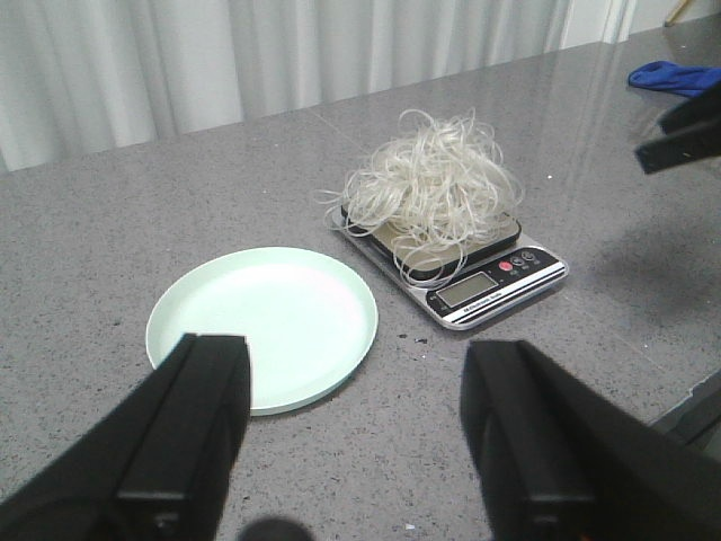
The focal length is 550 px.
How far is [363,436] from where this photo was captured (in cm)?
38.1

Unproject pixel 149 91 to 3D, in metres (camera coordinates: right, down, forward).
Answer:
(-0.281, -0.203, 0.736)

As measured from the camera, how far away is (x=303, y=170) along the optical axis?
68.8cm

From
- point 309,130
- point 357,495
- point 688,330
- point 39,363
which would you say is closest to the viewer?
point 357,495

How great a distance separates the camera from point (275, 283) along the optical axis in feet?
1.65

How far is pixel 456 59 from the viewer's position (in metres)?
0.97

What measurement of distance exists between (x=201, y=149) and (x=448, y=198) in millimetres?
390

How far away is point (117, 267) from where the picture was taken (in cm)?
52.8

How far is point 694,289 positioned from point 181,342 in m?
0.53

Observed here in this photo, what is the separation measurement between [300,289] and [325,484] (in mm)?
183

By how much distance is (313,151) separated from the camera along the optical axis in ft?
2.40

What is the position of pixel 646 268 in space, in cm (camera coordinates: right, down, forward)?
(27.3, 2.2, 53.5)

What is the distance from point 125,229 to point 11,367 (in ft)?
0.62

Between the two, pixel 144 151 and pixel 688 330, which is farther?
pixel 144 151

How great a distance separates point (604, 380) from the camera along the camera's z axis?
0.42 m

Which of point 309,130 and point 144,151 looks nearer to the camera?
point 144,151

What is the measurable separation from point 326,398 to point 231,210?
282 mm

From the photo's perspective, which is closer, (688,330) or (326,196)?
(688,330)

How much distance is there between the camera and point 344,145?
744 mm

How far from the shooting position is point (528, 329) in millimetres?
467

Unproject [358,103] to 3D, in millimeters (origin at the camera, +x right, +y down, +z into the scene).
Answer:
(-4, -224, 869)

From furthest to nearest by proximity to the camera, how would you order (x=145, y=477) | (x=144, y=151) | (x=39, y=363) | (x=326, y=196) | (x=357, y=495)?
(x=144, y=151) > (x=326, y=196) > (x=39, y=363) > (x=357, y=495) > (x=145, y=477)

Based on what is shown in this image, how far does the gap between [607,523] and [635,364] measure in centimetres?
41.1
